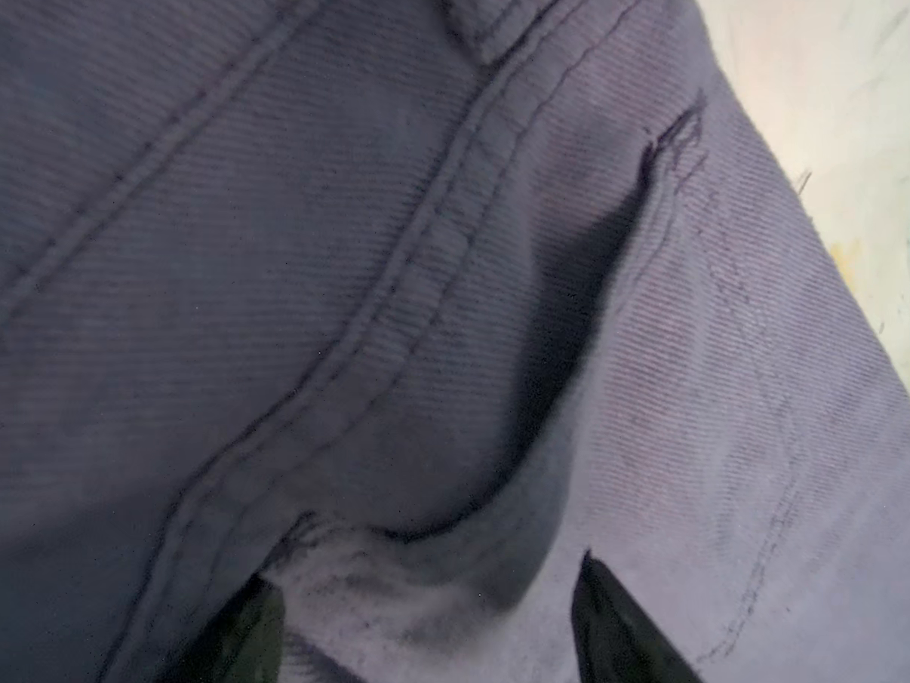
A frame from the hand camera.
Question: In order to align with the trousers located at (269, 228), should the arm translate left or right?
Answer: Left

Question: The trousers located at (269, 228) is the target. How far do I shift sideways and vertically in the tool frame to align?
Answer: 2.6 centimetres to the left, 5.8 centimetres up

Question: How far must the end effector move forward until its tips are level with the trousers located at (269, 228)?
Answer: Approx. 1.0 centimetres

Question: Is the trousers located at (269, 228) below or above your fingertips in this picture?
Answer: Above

